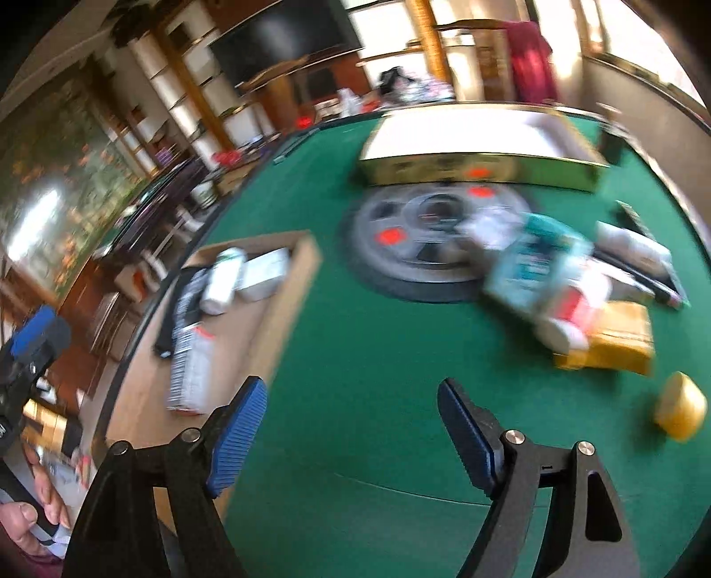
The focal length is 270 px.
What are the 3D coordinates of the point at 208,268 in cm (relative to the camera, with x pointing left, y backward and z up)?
(17.9, -30.8, 4.9)

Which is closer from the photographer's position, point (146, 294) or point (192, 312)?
point (192, 312)

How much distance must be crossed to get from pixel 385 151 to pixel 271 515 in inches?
17.67

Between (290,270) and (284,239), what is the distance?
0.182 feet

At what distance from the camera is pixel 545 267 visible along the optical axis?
156 mm

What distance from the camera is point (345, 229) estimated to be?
1.002 ft

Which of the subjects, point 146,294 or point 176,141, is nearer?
point 146,294

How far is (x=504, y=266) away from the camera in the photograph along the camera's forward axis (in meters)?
0.18

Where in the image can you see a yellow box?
(613, 338)

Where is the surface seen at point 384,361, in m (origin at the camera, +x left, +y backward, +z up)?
(-0.025, -0.201, -0.041)

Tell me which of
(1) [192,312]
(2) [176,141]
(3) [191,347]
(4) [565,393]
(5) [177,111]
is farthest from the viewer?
(2) [176,141]

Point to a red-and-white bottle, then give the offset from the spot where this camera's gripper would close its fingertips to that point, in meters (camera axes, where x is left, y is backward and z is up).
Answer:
(573,311), offset (-0.135, 0.003, 0.034)

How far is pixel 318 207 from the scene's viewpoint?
13.97 inches

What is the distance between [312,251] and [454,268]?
0.454 ft

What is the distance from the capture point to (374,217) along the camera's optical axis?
0.30 m

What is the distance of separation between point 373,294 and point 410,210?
0.12 meters

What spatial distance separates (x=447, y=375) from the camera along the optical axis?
17.8cm

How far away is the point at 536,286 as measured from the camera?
0.527ft

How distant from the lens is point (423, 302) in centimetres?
21.8

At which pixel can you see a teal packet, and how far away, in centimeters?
(533, 262), 16.3 centimeters
